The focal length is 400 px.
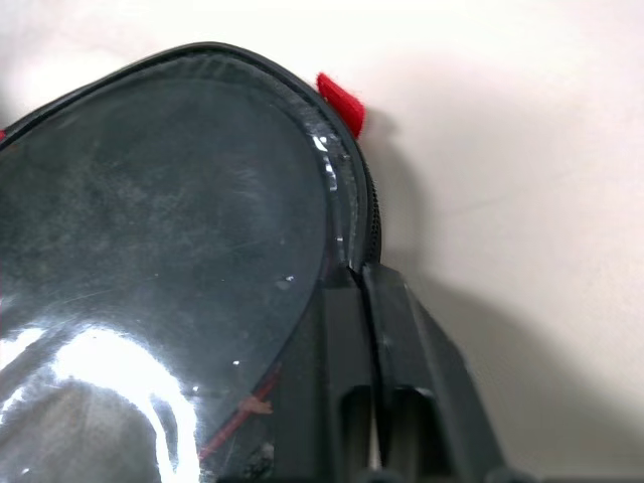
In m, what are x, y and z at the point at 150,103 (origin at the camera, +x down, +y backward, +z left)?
(-0.053, -0.153, 0.064)

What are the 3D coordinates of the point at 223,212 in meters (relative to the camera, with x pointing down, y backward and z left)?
(-0.009, -0.122, 0.028)

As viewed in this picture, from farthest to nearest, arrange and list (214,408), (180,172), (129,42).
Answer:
(129,42) > (180,172) > (214,408)

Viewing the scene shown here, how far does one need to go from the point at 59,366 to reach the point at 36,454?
0.022m

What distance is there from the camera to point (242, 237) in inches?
4.54

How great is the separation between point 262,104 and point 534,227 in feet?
0.306

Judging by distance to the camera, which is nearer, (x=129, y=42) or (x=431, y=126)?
(x=431, y=126)

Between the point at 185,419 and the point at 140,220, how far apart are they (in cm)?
6.7

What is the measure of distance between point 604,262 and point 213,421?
0.108 meters

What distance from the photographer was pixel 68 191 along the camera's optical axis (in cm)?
14.5

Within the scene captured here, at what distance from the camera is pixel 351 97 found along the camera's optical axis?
5.00 inches

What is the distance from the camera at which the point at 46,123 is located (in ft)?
0.554

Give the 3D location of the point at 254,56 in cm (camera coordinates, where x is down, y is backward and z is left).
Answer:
(-6.5, -13.9, 2.2)

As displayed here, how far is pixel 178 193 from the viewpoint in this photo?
0.131m

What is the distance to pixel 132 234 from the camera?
129 millimetres

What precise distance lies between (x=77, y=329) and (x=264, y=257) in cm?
6.1

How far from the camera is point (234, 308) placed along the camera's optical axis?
0.106 meters

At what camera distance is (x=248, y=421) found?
90 millimetres

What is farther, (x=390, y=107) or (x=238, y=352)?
(x=390, y=107)

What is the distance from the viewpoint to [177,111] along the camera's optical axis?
14.7 centimetres

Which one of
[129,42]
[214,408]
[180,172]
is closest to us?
[214,408]

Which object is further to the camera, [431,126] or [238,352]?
[431,126]

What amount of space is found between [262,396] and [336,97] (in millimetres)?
90
